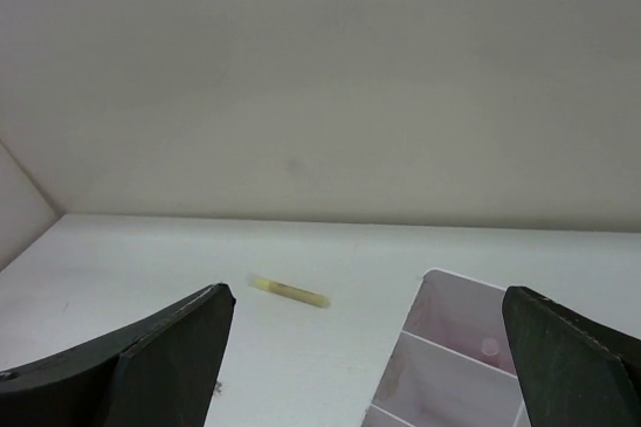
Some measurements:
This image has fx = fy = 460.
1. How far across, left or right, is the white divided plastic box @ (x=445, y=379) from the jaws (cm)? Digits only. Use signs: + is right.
+5.9
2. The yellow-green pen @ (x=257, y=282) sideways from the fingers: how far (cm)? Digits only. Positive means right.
-13.3
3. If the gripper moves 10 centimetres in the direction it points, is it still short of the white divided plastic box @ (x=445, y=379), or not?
no
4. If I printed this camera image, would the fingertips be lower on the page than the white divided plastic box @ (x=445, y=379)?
no
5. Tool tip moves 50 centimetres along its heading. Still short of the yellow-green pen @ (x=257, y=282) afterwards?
no
